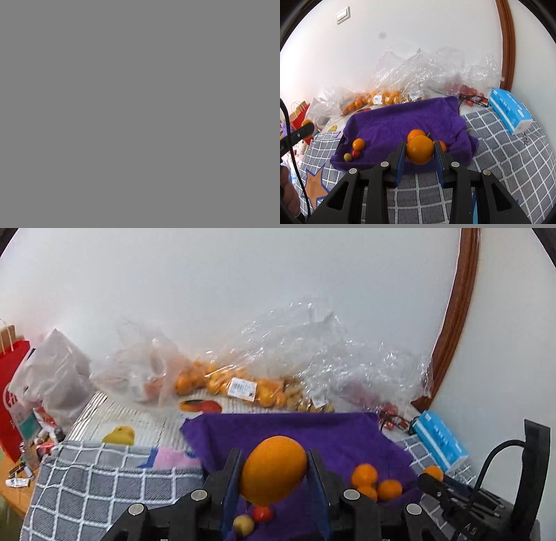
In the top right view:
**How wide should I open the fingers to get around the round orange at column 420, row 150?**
2.9 cm

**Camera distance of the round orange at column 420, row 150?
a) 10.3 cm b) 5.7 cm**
a) 10.3 cm

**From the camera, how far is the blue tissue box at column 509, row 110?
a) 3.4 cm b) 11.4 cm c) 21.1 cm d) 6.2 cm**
c) 21.1 cm

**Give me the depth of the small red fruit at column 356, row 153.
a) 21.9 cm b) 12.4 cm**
a) 21.9 cm

